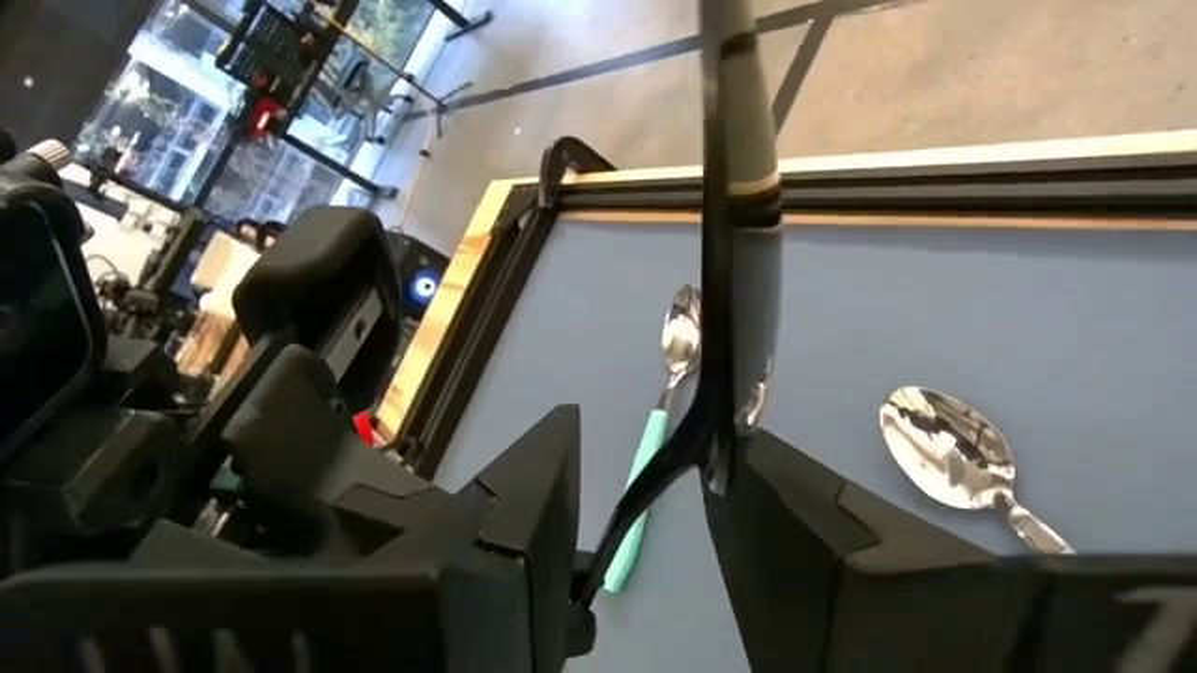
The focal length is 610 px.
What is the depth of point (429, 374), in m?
0.61
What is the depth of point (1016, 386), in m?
0.25
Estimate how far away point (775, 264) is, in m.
0.07
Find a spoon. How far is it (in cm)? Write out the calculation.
Location: (949, 447)
Edges: (951, 505), (1009, 447)
Size in the image = √((1009 - 951)² + (505 - 447)²) = 82 px
True size ≈ 3.3 cm
Distance from the camera = focal length · true size / size in the image = 610 · 3.3 / 82 = 24.5 cm
